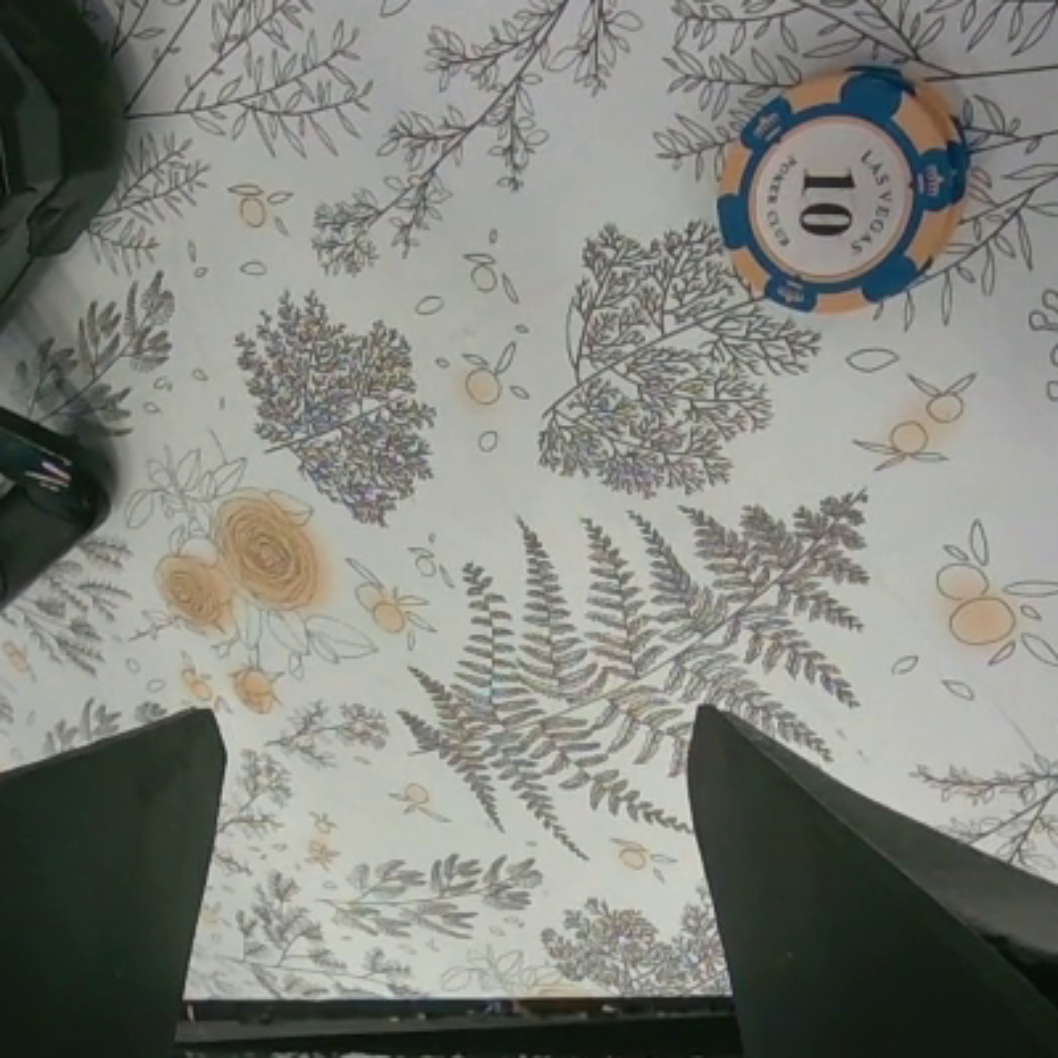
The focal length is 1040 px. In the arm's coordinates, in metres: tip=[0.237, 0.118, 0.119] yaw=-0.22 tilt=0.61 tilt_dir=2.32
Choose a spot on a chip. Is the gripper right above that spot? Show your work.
Chip: at (845, 173)
Spot straight below the gripper: (700, 465)
Error right in the image ≈ 0.023 m
Error up in the image ≈ 0.065 m
Image right, in the arm's axes = (cos(yaw), sin(yaw)) = (cos(-0.22), sin(-0.22)) = (0.976, -0.218)
Image up, in the arm's axes = (-sin(yaw), cos(yaw)) = (0.218, 0.976)
Move = error right * image right + error up * image up = 0.023 * (0.976, -0.218) + 0.065 * (0.218, 0.976) = (0.037, 0.058) m
New position = tip + move = (0.237, 0.118) + (0.037, 0.058) = (0.274, 0.176) m
Length of the move = sqrt(0.037^2 + 0.058^2) = 0.069 m
Lined up (within 0.02 m)? 0.069 >= 0.02, so no
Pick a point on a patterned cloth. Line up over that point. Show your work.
Patterned cloth: at (490, 490)
Spot straight below the gripper: (700, 465)
Error right in the image ≈ -0.052 m
Error up in the image ≈ -0.018 m
Image right, in the arm's axes = (cos(yaw), sin(yaw)) = (cos(-0.22), sin(-0.22)) = (0.976, -0.218)
Image up, in the arm's axes = (-sin(yaw), cos(yaw)) = (0.218, 0.976)
Move = error right * image right + error up * image up = -0.052 * (0.976, -0.218) + (-0.018) * (0.218, 0.976) = (-0.055, -0.006) m
New position = tip + move = (0.237, 0.118) + (-0.055, -0.006) = (0.182, 0.112) m
Length of the move = sqrt((-0.055)^2 + (-0.006)^2) = 0.055 m
Lined up already (within 0.02 m)? 0.055 >= 0.02, so no
